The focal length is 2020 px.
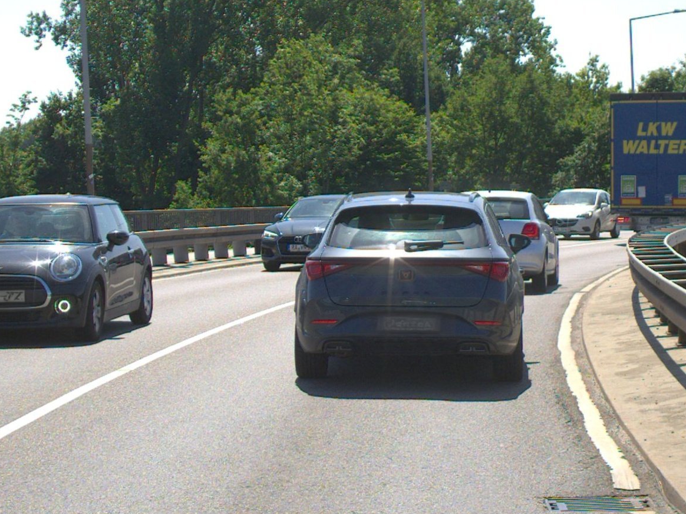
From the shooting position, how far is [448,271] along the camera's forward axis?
14245 millimetres

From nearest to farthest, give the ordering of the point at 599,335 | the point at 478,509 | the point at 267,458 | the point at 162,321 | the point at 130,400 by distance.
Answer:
the point at 478,509 < the point at 267,458 < the point at 130,400 < the point at 599,335 < the point at 162,321

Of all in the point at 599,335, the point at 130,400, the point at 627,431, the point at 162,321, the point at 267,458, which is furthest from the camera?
the point at 162,321

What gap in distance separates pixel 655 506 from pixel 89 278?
10455 millimetres

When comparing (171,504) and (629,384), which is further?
(629,384)

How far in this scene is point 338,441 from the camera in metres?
11.9

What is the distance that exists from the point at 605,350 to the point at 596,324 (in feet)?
10.9

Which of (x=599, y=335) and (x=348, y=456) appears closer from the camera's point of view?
(x=348, y=456)

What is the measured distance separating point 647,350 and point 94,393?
4840 millimetres

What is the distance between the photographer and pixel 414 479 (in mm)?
10461

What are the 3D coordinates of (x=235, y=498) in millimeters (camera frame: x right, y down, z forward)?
(-520, 1161, 9765)

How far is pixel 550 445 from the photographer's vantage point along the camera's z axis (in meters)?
12.0

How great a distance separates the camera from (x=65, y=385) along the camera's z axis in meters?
15.1

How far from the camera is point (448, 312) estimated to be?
14142 mm

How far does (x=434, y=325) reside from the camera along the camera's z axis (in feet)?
46.8

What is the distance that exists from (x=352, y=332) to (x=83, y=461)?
359 centimetres

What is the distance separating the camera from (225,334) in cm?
2029

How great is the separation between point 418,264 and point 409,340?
54cm

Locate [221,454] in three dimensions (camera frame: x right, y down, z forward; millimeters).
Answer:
(-686, 1115, 11448)

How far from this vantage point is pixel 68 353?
18048 millimetres

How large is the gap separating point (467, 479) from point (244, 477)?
3.81 feet

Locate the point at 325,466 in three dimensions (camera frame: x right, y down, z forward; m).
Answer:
(-0.10, 1.12, 10.90)

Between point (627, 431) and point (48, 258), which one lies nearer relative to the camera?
point (627, 431)
